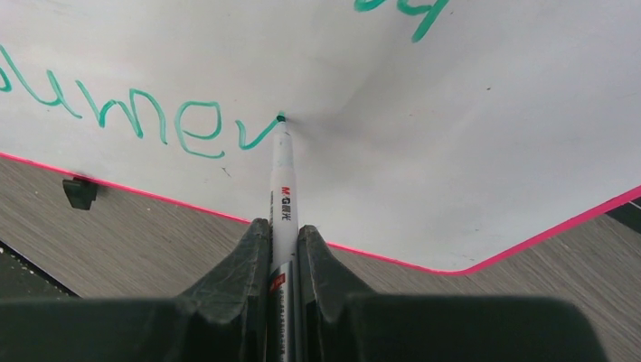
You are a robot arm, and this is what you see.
From the viewpoint of this photo, point x=497, y=150 is 167 mm away.
Looking through the camera, point x=445, y=147 is about 172 mm away.
Of point x=618, y=188 and point x=82, y=197, the lower depth value goes to point x=618, y=188.
distance from point x=137, y=26 to point x=189, y=171 is roughly 112 mm
The distance from point x=82, y=197 to point x=226, y=208 is 109 mm.
